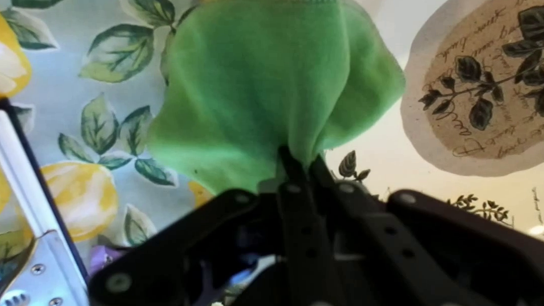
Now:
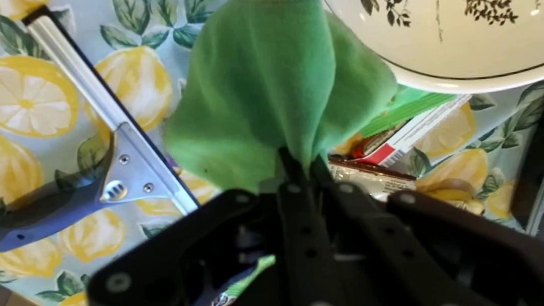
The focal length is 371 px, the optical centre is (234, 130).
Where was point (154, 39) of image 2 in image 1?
[113, 161]
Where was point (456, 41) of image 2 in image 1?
hidden
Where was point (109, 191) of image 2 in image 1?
[8, 300]
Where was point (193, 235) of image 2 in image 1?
on the gripper
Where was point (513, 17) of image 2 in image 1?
hidden
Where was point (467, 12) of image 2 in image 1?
hidden
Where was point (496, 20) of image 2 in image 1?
hidden
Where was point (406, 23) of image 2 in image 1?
hidden
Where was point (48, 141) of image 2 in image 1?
out of view
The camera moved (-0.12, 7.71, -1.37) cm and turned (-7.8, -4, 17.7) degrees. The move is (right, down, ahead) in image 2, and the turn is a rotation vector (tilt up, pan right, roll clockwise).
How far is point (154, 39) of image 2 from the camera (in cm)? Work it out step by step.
In image 1: (113, 161)
Lens distortion: small
With the camera's turn undone = (113, 161) rotated by (7.8, 4, -17.7) degrees = (149, 142)
Disparity in y = 142 - 39 = 103 px
Pixels from centre = 142 - 130 = 12 px
Depth = (focal length * move down - pixels from centre * move ahead) / disparity = (371 * 7.71 - 12 * (-1.37)) / 103 = (2860.41 - (-16.44)) / 103 = 2876.85 / 103 = 27.9 cm
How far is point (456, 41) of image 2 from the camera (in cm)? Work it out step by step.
In image 1: hidden, so can't triangulate
Estimated depth ~ 27.7 cm
